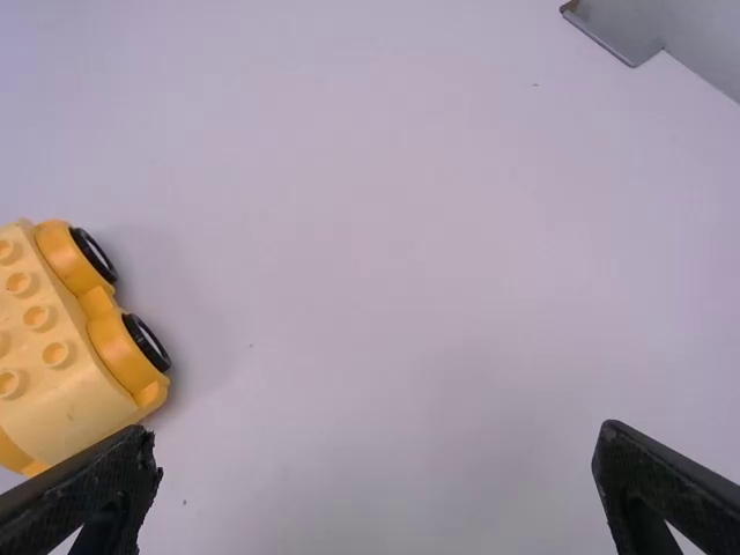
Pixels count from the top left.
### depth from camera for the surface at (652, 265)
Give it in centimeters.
Roughly 21.8 centimeters.

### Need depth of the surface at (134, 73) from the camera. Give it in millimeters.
I'd say 252 millimeters.

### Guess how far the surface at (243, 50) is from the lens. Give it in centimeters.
It's roughly 26.4 centimeters from the lens.

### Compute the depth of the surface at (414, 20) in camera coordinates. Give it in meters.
The depth is 0.282 meters.

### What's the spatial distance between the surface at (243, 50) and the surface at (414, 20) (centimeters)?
10.7 centimeters

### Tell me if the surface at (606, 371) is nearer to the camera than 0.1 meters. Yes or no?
No

